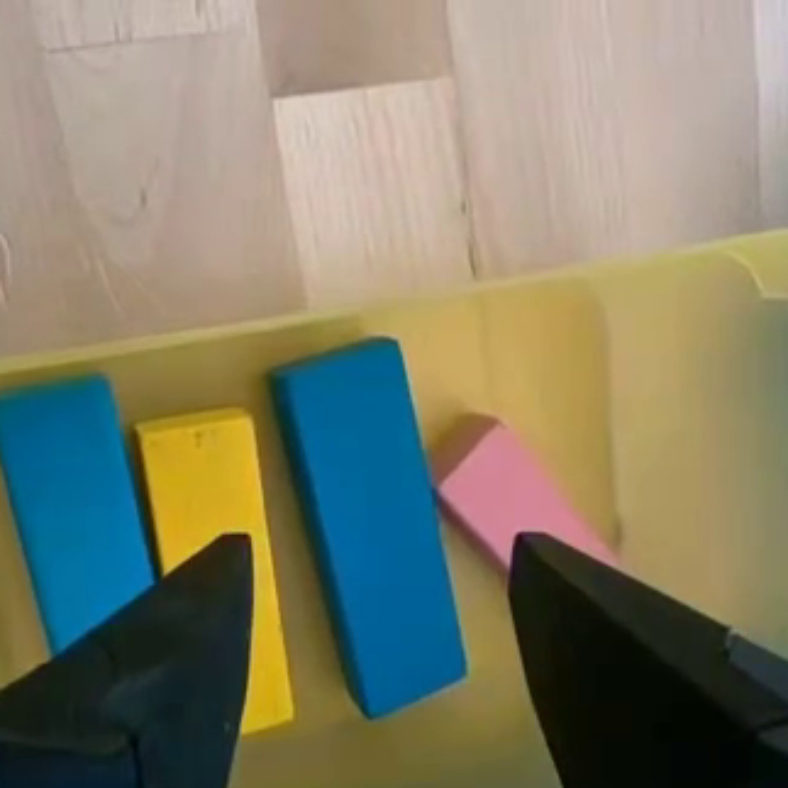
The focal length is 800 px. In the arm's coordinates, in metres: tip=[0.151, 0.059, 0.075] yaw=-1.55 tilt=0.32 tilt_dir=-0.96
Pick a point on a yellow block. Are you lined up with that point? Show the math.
Yellow block: at (203, 476)
Going straight down, the gripper lands at: (265, 451)
Error right in the image ≈ -0.017 m
Error up in the image ≈ -0.002 m
Image right, in the arm's axes = (cos(yaw), sin(yaw)) = (cos(-1.55), sin(-1.55)) = (0.021, -1.000)
Image up, in the arm's axes = (-sin(yaw), cos(yaw)) = (1.000, 0.021)
Move = error right · image right + error up · image up = -0.017 · (0.021, -1.000) + (-0.002) · (1.000, 0.021) = (-0.002, 0.017) m
Target = tip + move = (0.151, 0.059) + (-0.002, 0.017) = (0.149, 0.076) m
Distance to move = √((-0.002)² + 0.017²) = 0.017 m
Lined up (within 0.02 m)? 0.017 < 0.02, so yes
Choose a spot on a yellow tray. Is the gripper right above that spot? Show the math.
Yellow tray: at (686, 418)
Going straight down, the gripper lands at: (265, 451)
Error right in the image ≈ 0.126 m
Error up in the image ≈ 0.001 m
Image right, in the arm's axes = (cos(yaw), sin(yaw)) = (cos(-1.55), sin(-1.55)) = (0.021, -1.000)
Image up, in the arm's axes = (-sin(yaw), cos(yaw)) = (1.000, 0.021)
Move = error right · image right + error up · image up = 0.126 · (0.021, -1.000) + 0.001 · (1.000, 0.021) = (0.004, -0.126) m
Target = tip + move = (0.151, 0.059) + (0.004, -0.126) = (0.155, -0.067) m
Distance to move = √(0.004² + (-0.126)²) = 0.126 m
Lined up (within 0.02 m)? 0.126 ≥ 0.02, so no
